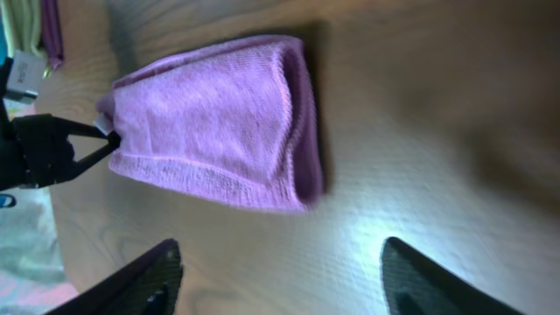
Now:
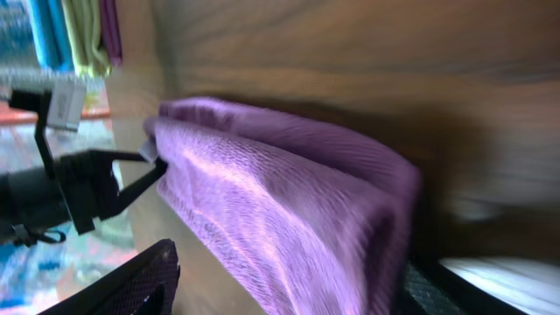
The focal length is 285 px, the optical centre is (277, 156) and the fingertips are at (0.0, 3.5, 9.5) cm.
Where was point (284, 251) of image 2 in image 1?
[238, 127]
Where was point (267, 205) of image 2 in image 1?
[221, 104]
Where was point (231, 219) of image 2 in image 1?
[188, 141]
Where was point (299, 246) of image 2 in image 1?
[248, 113]
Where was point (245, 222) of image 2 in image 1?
[201, 135]
